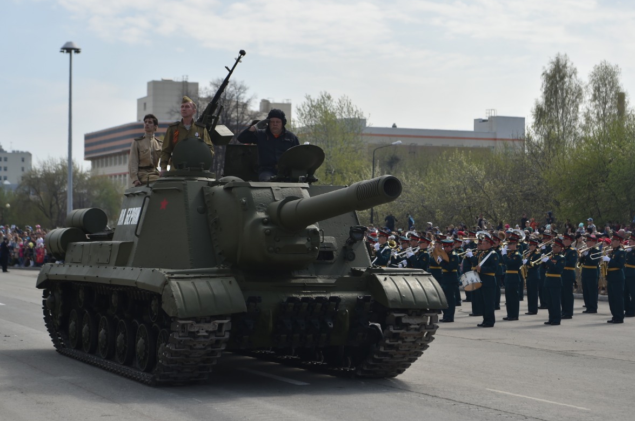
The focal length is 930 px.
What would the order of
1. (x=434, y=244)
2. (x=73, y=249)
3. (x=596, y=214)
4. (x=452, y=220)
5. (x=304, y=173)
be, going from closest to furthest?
1. (x=304, y=173)
2. (x=73, y=249)
3. (x=434, y=244)
4. (x=596, y=214)
5. (x=452, y=220)

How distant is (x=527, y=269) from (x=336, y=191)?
1338 cm

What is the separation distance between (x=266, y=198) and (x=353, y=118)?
51.4m

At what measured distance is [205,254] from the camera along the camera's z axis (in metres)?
10.8

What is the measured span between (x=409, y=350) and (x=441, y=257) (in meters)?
10.00

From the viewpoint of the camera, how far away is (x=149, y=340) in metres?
10.6

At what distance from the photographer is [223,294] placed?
9.73 meters

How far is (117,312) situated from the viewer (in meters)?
11.7

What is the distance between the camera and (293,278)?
10.7m

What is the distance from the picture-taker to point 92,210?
46.9ft

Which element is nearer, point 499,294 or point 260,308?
point 260,308

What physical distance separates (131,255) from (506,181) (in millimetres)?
35373

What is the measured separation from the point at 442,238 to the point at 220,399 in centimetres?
1222

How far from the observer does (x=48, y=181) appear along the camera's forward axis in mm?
73151

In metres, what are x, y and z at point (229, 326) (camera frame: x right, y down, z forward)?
(-0.93, 1.22, 9.82)

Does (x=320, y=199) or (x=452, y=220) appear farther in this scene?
(x=452, y=220)

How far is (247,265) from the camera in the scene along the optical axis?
10.5 m

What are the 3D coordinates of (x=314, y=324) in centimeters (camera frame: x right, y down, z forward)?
(-4, 127, 1040)

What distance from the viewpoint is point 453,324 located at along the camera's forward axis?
1889 cm

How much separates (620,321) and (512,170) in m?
28.0

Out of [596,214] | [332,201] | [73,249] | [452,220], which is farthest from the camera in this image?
[452,220]

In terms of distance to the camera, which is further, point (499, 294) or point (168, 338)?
point (499, 294)

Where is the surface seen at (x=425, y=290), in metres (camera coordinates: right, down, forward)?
(1.25, 0.92, 10.80)
